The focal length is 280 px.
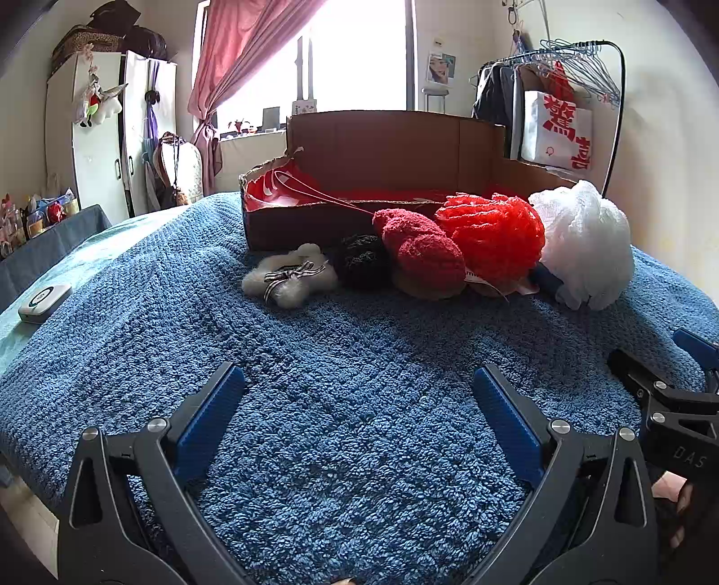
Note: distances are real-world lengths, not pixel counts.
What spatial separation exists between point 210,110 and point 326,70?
917 mm

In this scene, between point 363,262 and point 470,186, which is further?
point 470,186

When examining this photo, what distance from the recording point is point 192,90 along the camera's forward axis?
1.40 metres

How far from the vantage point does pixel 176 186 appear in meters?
1.37

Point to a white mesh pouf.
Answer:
[584, 243]

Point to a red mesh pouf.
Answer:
[492, 234]

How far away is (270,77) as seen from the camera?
1.55 m

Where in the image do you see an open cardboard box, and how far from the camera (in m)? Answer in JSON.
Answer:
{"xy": [386, 153], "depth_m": 0.413}

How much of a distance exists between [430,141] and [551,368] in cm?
40.8

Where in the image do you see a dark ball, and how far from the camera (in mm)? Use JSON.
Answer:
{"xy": [361, 261], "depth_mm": 173}

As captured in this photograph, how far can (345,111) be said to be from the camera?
37.6 centimetres

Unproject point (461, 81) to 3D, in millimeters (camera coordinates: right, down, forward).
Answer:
(749, -1469, 1474)

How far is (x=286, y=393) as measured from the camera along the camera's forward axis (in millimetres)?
108

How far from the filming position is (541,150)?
852 millimetres

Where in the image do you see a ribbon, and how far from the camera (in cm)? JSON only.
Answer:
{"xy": [289, 276], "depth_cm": 17.3}

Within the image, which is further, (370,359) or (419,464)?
(370,359)

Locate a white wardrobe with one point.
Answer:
(103,131)

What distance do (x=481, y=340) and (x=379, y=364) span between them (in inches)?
2.24

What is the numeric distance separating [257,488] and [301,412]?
1.45 inches

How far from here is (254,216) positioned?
20.9 cm

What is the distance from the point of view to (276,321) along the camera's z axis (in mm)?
151

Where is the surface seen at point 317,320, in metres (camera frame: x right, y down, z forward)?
(-0.022, 0.019, 0.154)

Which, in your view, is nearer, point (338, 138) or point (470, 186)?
point (338, 138)
